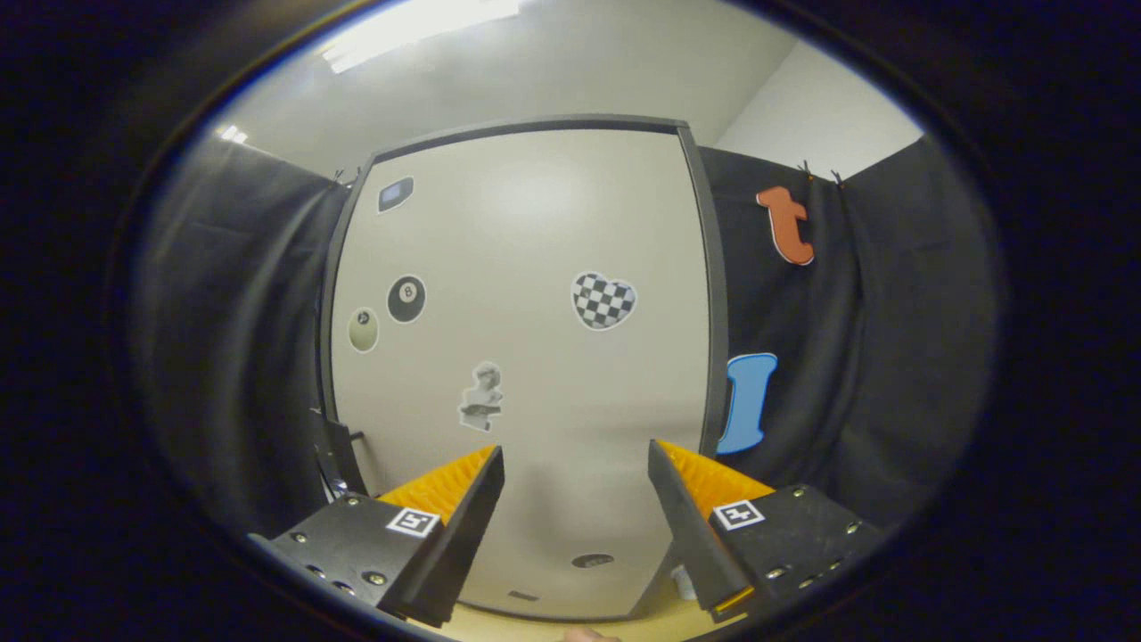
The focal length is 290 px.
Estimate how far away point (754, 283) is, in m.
0.602
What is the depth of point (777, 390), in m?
0.616
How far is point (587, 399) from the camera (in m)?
0.213
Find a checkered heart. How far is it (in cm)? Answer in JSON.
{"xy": [592, 292], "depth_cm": 22.0}
